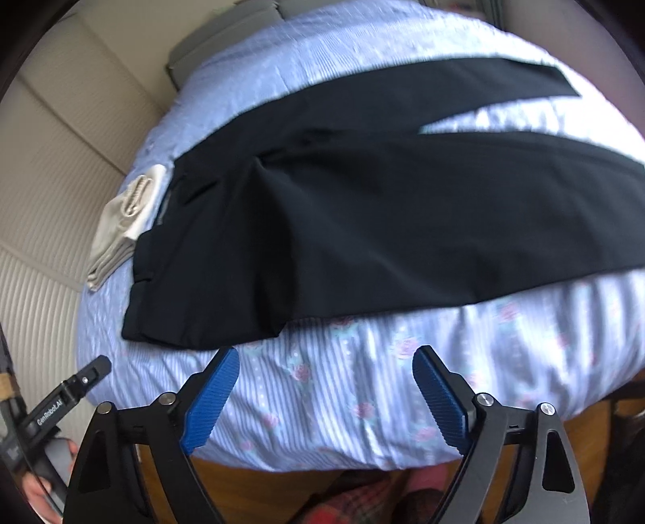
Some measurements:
- nearest to cam (pixel (x=201, y=186)|pixel (x=379, y=456)): pixel (x=379, y=456)
- pixel (x=360, y=92) camera distance: 325 millimeters
- pixel (x=510, y=297) observed depth: 178 millimeters
